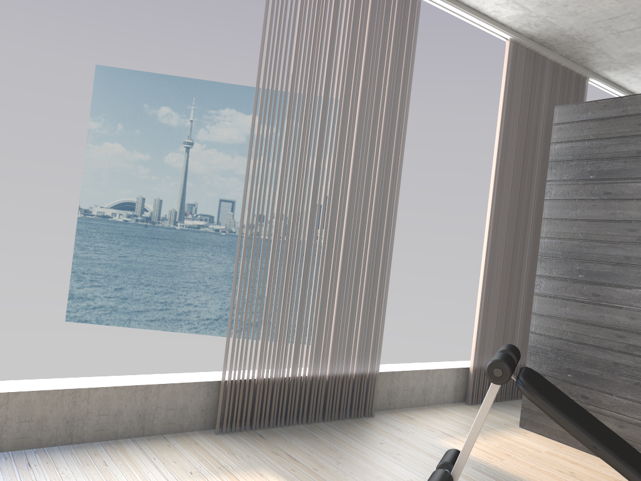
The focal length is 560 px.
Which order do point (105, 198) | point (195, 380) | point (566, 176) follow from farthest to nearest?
point (105, 198), point (566, 176), point (195, 380)

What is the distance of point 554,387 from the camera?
2.00 meters

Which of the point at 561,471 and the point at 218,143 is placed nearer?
the point at 561,471

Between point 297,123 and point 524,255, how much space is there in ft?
7.52

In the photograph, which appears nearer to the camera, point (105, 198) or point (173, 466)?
point (173, 466)

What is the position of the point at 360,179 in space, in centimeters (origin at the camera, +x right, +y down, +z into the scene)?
(24, -37, 336)

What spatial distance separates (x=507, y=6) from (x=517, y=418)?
2809mm

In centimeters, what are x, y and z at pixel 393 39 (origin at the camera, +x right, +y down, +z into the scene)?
(46, -126, 347)

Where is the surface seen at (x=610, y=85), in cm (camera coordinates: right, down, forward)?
(254, -136, 488)

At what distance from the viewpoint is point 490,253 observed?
412 cm

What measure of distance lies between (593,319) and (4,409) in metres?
3.17

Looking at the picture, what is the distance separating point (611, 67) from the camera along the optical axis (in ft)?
15.0

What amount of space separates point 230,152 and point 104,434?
100 ft

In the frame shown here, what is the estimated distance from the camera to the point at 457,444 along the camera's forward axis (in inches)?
125

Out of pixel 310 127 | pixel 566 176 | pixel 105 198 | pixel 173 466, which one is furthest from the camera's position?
pixel 105 198

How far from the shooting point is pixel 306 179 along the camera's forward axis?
3130 millimetres

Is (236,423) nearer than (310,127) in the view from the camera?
Yes

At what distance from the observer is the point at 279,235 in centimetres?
305

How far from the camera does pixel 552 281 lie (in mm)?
3587

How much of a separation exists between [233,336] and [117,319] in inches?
1226

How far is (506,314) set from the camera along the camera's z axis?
4290 mm

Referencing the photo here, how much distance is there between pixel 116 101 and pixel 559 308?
32232mm

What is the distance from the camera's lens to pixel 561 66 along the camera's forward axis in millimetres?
4497
